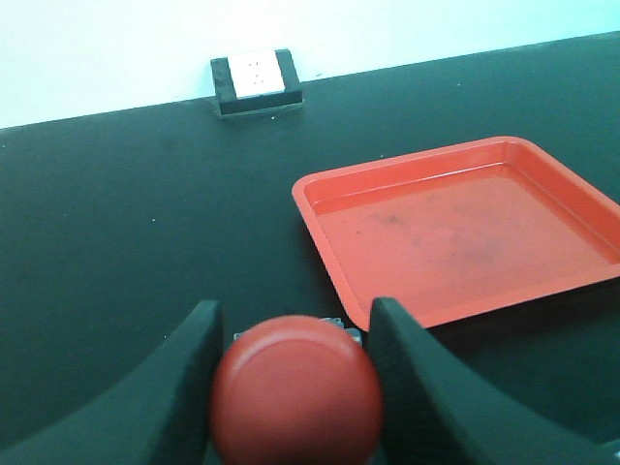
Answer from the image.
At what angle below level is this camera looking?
40°

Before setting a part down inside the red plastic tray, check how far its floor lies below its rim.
3.0 centimetres

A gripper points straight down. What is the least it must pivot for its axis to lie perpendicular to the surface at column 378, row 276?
0°

